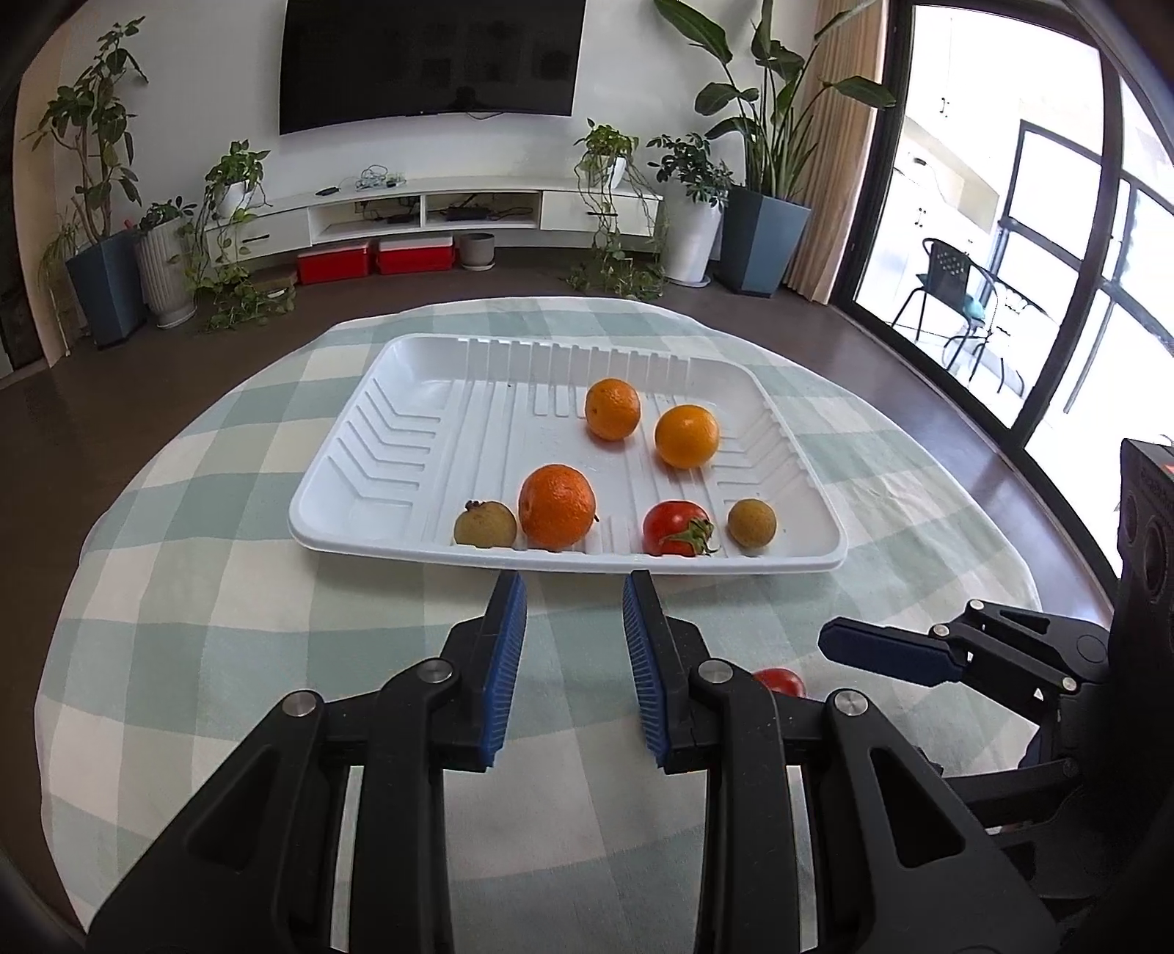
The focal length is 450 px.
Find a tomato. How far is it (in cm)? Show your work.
Pixel: (679, 528)
Endpoints: (643, 530), (713, 527)
Apparent size = sqrt((713 - 643)^2 + (530 - 527)^2) = 70 px
Physical size: about 3.3 cm
Depth = focal length * physical size / apparent size = 450 * 3.3 / 70 = 21.2 cm
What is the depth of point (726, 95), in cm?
123.3
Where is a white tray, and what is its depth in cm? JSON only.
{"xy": [446, 422], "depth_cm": 28.5}
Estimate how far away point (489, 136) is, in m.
1.63
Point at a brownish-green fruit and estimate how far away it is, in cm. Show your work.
Pixel: (486, 525)
Endpoints: (455, 524), (516, 524)
Apparent size = 516 - 455 = 61 px
Physical size: about 2.8 cm
Depth = focal length * physical size / apparent size = 450 * 2.8 / 61 = 20.7 cm
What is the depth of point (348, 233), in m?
1.59
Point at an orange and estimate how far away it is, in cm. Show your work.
Pixel: (556, 501)
Endpoints: (518, 507), (595, 507)
Apparent size = 595 - 518 = 77 px
Physical size: about 3.5 cm
Depth = focal length * physical size / apparent size = 450 * 3.5 / 77 = 20.5 cm
